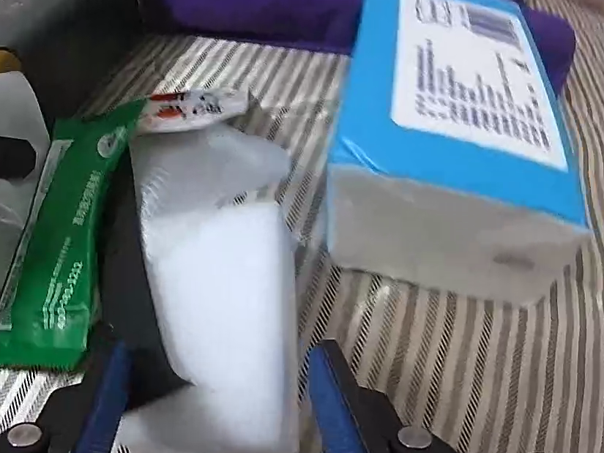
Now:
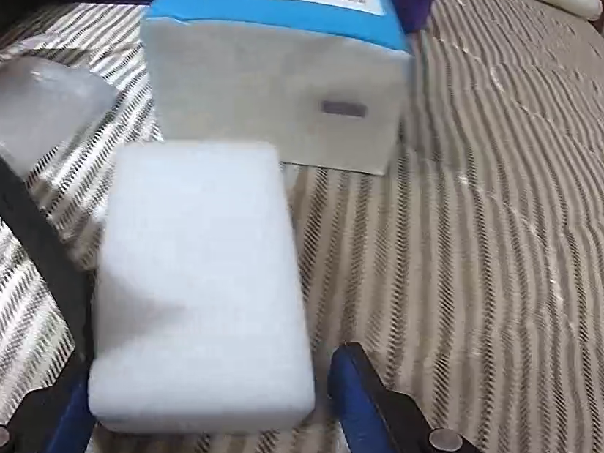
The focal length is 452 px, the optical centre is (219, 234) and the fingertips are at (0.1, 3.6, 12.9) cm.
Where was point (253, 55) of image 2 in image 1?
[446, 214]
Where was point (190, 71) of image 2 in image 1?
[380, 216]
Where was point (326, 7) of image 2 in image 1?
[521, 162]
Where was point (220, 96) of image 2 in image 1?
[403, 239]
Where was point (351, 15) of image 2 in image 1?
[542, 173]
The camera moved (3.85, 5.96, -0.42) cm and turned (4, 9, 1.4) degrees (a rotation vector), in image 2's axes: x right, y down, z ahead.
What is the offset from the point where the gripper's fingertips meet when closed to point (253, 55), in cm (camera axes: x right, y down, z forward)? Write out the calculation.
In image 1: (446, 214)
Lens distortion: significant, but it mostly cancels in the depth
Without the rotation = (446, 214) rotated by (-4, -9, -1.4) degrees = (363, 242)
Shift in y = 242 − 55 = 187 px
Pixels from centre = 242 − 234 = 8 px
Depth = (focal length × move down − pixels from centre × move ahead) / shift = (452 × 5.96 − 8 × (-0.42)) / 187 = (2693.92 − (-3.36)) / 187 = 2697.28 / 187 = 14.4 cm
Right of the camera ≈ 1.2 cm
Down from the camera ≈ -6.0 cm
Offset = (right, down, depth) − fingertips = (1.2, -6.0, 14.4) − (0.1, 3.6, 12.9) = (1.1, -9.6, 1.5) cm
Would closing now pinch that exact spot? no
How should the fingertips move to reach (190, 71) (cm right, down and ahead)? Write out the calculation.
In image 1: (380, 216)
Lens distortion: small
Without the rotation = (380, 216) rotated by (-4, -9, -1.4) degrees = (303, 245)
Shift in y = 245 − 71 = 174 px
Pixels from centre = 245 − 234 = 11 px
Depth = (focal length × move down − pixels from centre × move ahead) / shift = (452 × 5.96 − 11 × (-0.42)) / 174 = (2693.92 − (-4.62)) / 174 = 2698.54 / 174 = 15.5 cm
Right of the camera ≈ -1.0 cm
Down from the camera ≈ -5.9 cm
Offset = (right, down, depth) − fingertips = (-1.0, -5.9, 15.5) − (0.1, 3.6, 12.9) = (-1.1, -9.5, 2.6) cm
Would closing now pinch that exact spot? no
